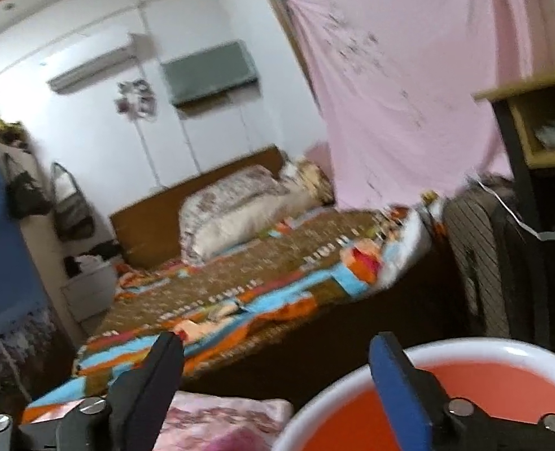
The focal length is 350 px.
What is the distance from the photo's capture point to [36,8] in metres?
2.195

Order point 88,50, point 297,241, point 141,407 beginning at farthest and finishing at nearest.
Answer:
point 88,50 → point 297,241 → point 141,407

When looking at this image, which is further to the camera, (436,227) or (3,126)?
(3,126)

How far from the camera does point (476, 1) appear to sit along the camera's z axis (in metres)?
0.723

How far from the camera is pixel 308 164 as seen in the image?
2346 millimetres

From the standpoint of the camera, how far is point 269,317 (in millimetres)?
739

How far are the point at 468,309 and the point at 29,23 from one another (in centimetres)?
380.9

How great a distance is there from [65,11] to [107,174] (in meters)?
1.719

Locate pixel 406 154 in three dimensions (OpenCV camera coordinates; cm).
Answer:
(53.8, -30.2, 136.4)

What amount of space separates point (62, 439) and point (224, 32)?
125.98 inches

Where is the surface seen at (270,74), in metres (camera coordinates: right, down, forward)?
(-0.051, -1.134, 2.444)

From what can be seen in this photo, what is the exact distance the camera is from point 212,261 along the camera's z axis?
194.1cm

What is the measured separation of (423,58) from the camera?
1.050m

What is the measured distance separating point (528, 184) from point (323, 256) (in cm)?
71.5

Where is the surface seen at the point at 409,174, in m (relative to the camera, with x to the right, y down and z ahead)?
(0.559, -0.221, 1.401)

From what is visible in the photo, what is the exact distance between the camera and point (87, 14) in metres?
2.373

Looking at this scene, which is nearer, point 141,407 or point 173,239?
point 141,407

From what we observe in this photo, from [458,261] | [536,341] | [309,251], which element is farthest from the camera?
[309,251]

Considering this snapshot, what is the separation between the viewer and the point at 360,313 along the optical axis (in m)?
0.738

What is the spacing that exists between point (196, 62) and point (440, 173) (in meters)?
2.189

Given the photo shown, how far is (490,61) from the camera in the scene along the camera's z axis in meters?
0.784

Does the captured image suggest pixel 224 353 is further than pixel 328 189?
No

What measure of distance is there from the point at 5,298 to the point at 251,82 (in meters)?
2.406
